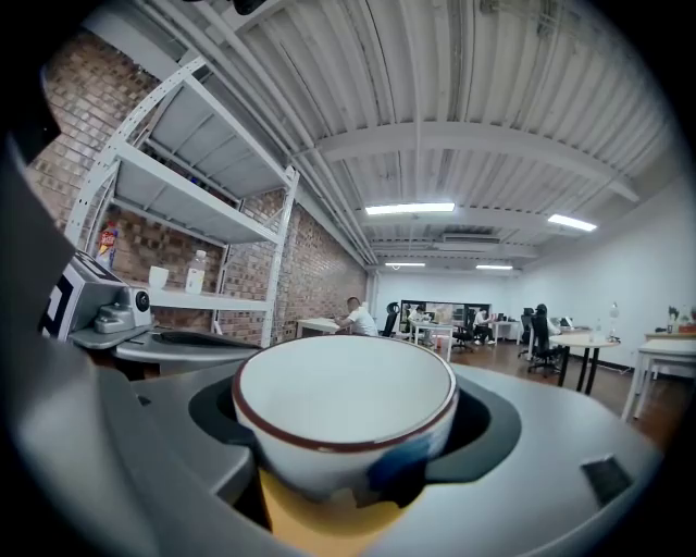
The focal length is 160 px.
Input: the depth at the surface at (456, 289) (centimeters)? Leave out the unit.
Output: 415.2
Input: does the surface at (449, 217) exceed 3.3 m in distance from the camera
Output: No
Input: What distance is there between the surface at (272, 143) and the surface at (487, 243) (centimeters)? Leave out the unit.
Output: 395.4
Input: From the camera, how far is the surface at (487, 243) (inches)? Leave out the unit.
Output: 107.0
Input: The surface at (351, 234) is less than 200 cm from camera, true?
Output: No
